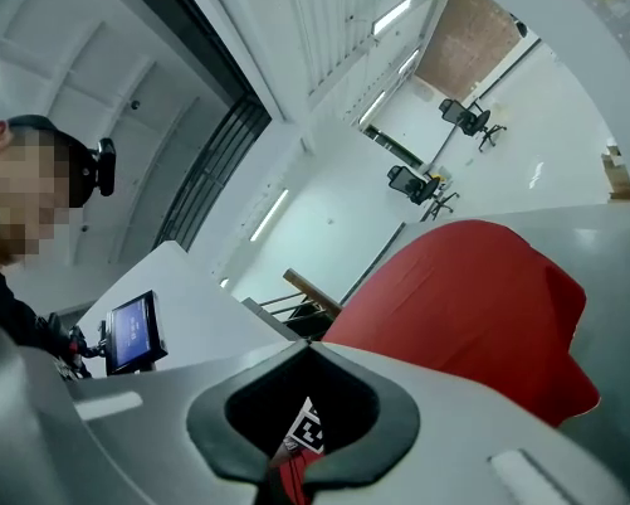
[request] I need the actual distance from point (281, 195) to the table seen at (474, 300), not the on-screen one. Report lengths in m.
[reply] 3.2
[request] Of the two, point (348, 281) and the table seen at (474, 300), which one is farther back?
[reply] point (348, 281)
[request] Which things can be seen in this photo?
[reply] A person, a small screen, a red cloth, two black office chairs, a black-and-white marker, ceiling lights and a dark railing are in view.
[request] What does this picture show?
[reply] A tilted wide-angle view from a gripper shows a bright, white-walled room with a red cloth on a pale surface, a small screen, office chairs, and a person with a blurred face at the left.
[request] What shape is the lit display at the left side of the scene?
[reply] It is rectangular.
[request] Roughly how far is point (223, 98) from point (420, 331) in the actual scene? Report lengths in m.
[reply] 5.2
